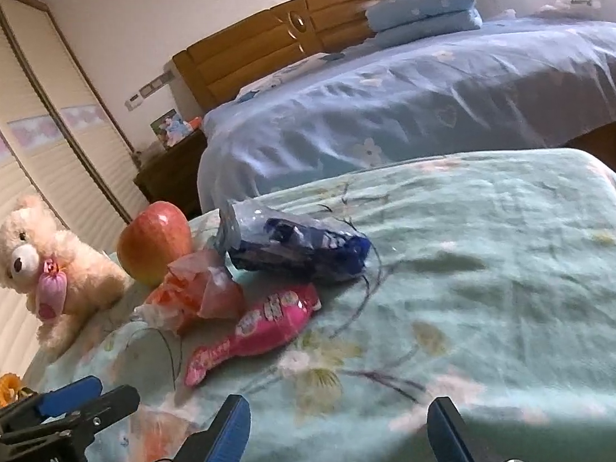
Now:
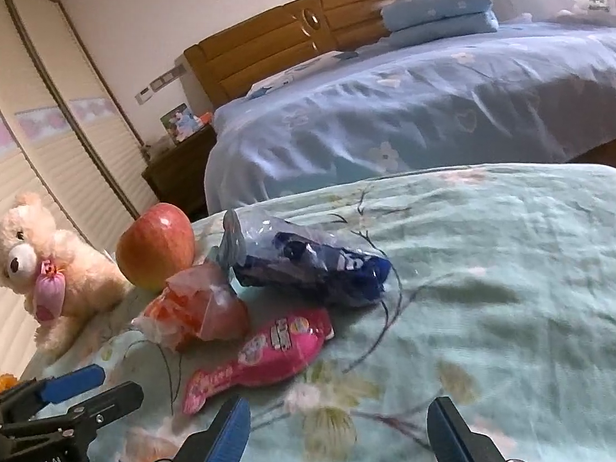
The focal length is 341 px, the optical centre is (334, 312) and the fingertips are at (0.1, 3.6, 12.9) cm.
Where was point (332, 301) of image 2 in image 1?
[318, 276]
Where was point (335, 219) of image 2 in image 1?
[322, 209]
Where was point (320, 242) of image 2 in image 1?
[306, 225]
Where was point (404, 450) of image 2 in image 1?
[385, 398]
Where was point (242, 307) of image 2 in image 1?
[238, 289]
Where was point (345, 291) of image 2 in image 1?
[329, 267]
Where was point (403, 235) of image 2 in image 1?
[383, 219]
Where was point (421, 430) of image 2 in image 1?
[400, 381]
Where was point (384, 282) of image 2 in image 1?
[365, 259]
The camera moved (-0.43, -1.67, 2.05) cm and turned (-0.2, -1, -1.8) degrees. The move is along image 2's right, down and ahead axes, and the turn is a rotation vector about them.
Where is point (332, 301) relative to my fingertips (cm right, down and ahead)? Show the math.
Same point in image 1: (318, 276)
Lens distortion: small
Without the rotation = (318, 276) rotated by (0.2, 1, 1.8) degrees = (325, 274)
Shift in y = 274 - 301 = -27 px
Pixels from centre = 274 - 312 = -38 px
Depth = (focal length × move down - pixels from centre × move ahead) / shift = (341 × (-1.67) - (-38) × 2.05) / (-27) = (-569.47 - (-77.9)) / (-27) = -491.57 / (-27) = 18.2 cm
Right of the camera = (x - centre x) × depth / focal length = (332 - 334) × 18.2 / 341 = -0.1 cm
Down from the camera = (y - centre y) × depth / focal length = (301 - 312) × 18.2 / 341 = -0.6 cm
From the fingertips = (right, down, depth) - fingertips = (-0.1, -0.6, 18.2) - (0.1, 3.6, 12.9) = (-0.2, -4.2, 5.3) cm
Is that point where the fingertips would close? no
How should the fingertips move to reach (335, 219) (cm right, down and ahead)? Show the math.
Same point in image 1: (322, 209)
Lens distortion: too large to triangulate
Estimated depth ≈ 26.6 cm
Right of the camera = (x - centre x) × depth / focal length = (335 - 334) × 26.6 / 341 = 0.1 cm
Down from the camera = (y - centre y) × depth / focal length = (219 - 312) × 26.6 / 341 = -7.3 cm
From the fingertips = (right, down, depth) - fingertips = (0.1, -7.3, 26.6) - (0.1, 3.6, 12.9) = (0.0, -10.9, 13.7) cm
Is that point where the fingertips would close? no
